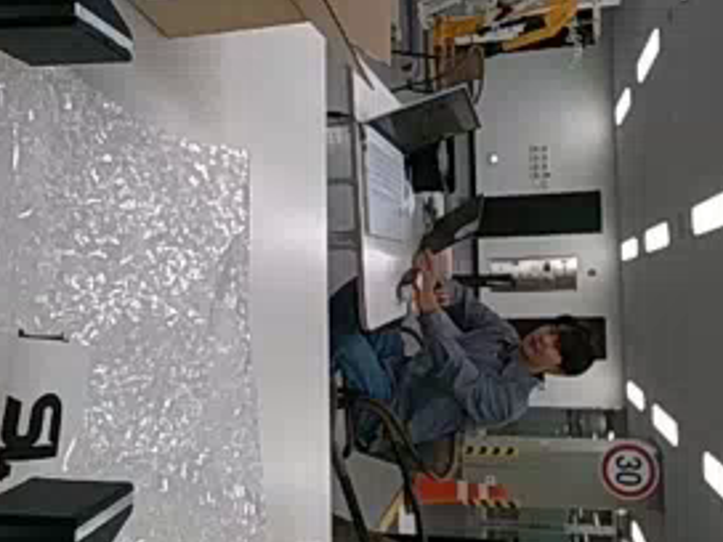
More than 2 ft wide: is that true of the round red-rimmed sign at (631,466)?
A) No B) Yes
A) No
